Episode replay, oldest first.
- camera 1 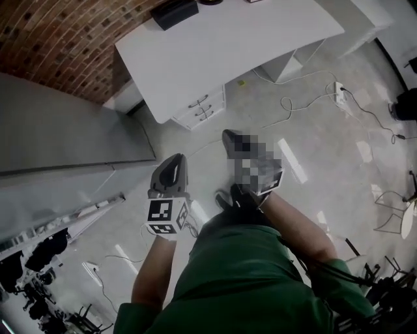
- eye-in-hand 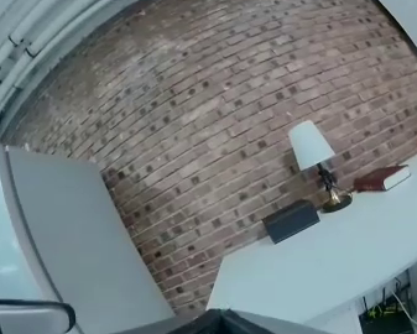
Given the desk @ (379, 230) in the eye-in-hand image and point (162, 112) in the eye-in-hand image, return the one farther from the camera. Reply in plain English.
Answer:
Point (162, 112) in the eye-in-hand image sits farther back.
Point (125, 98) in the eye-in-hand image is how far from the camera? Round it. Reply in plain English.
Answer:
Estimated at 42 inches.
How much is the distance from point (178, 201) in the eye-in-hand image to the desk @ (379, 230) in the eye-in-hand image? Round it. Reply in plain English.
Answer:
I'd say 32 inches.
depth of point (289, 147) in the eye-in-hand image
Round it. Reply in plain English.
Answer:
Maybe 34 inches.
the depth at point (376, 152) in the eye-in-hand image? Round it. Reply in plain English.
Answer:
31 inches from the camera.
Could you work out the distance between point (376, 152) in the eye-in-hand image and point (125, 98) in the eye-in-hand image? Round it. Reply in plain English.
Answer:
Best guess: 55 inches.
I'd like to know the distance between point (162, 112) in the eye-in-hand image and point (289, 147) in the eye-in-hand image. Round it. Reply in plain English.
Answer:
Roughly 26 inches.
